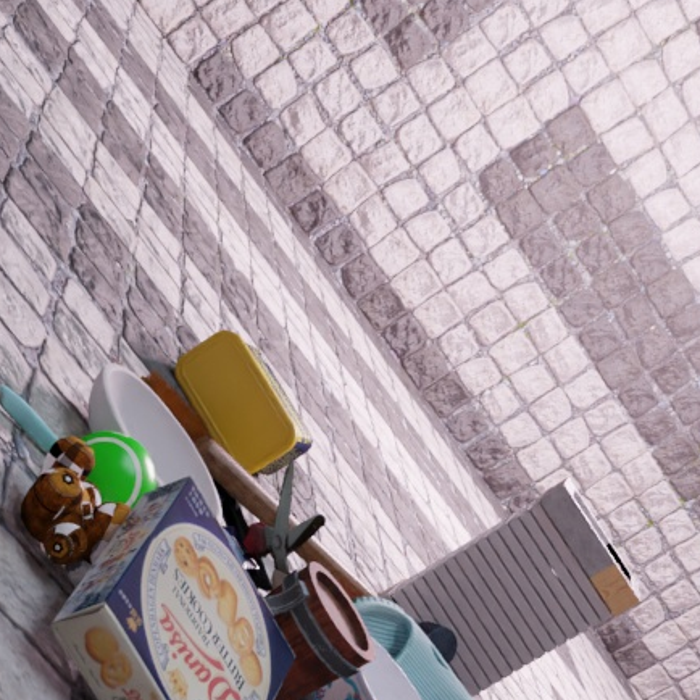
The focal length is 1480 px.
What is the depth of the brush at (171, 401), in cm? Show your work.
Edge pixels: (148, 369), (208, 438)
True size across the line of sight ≈ 8.2 cm
Size in pixels = √((208 - 148)² + (438 - 369)²) = 91 px
Depth = focal length × true size / size in pixels = 1480 × 8.2 / 91 = 133.4 cm
